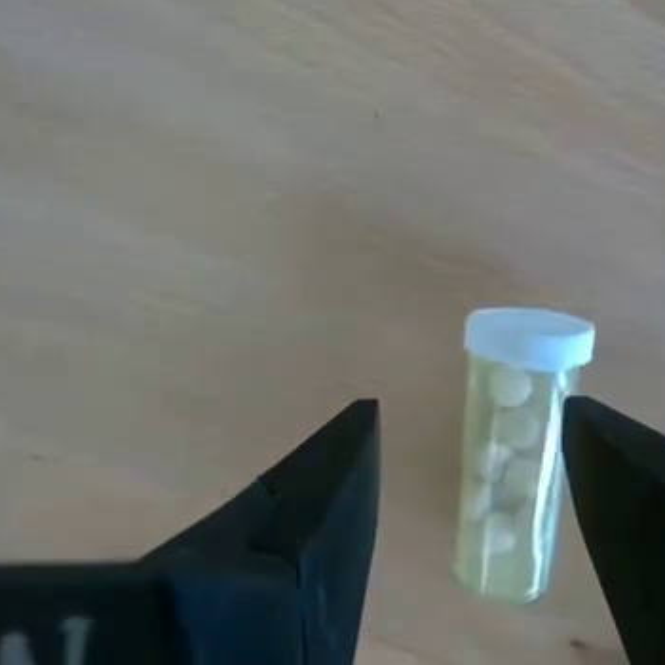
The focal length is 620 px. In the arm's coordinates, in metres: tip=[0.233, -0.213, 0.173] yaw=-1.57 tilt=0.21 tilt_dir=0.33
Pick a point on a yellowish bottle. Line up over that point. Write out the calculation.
Yellowish bottle: pixel (529, 344)
Spot straight below the gripper: (474, 384)
Gap right in the image: about 0.011 m
Gap up in the image: about 0.011 m
Image right, in the arm's axes = (cos(yaw), sin(yaw)) = (cos(-1.57), sin(-1.57)) = (0.001, -1.000)
Image up, in the arm's axes = (-sin(yaw), cos(yaw)) = (1.000, 0.001)
Move = gap right * image right + gap up * image up = 0.011 * (0.001, -1.000) + 0.011 * (1.000, 0.001) = (0.011, -0.011) m
Target = tip + move = (0.233, -0.213) + (0.011, -0.011) = (0.244, -0.224) m
Length of the move = sqrt(0.011^2 + (-0.011)^2) = 0.016 m
Already lined up (within 0.02 m)? 0.016 < 0.02, so yes
